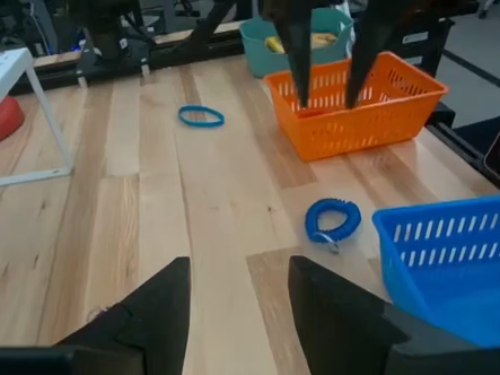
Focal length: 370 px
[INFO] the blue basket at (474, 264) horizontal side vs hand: Right.
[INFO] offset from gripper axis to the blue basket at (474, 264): Right 17.6 cm; down 7.0 cm.
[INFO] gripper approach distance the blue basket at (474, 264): 13.0 cm.
